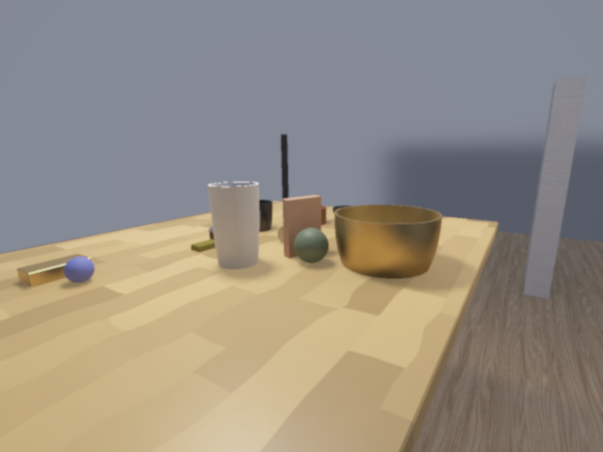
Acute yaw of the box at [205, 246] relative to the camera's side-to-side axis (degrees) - 52 degrees
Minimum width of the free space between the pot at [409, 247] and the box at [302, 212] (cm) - 4.6 centimetres
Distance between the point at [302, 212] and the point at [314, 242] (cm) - 8.6 centimetres
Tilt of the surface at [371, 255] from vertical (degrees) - 9 degrees
